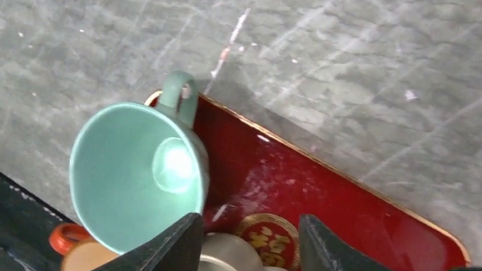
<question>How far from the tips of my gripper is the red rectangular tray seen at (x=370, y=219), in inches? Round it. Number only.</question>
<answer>5</answer>
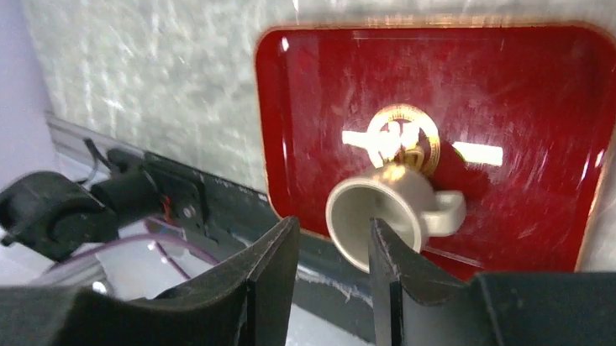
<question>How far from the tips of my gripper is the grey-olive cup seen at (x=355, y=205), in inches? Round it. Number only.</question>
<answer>4</answer>
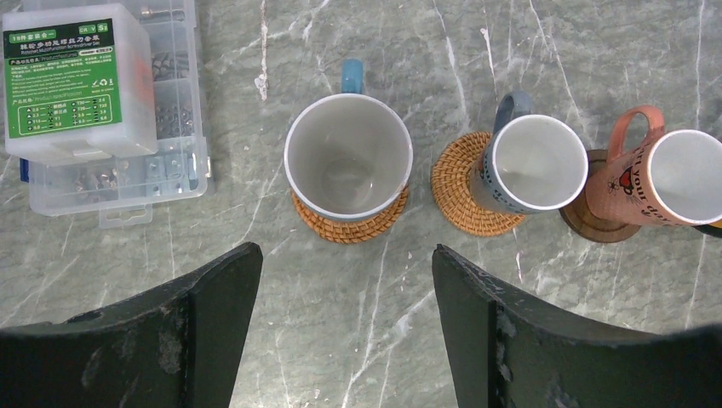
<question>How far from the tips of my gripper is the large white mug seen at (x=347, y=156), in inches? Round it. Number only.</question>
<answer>8</answer>
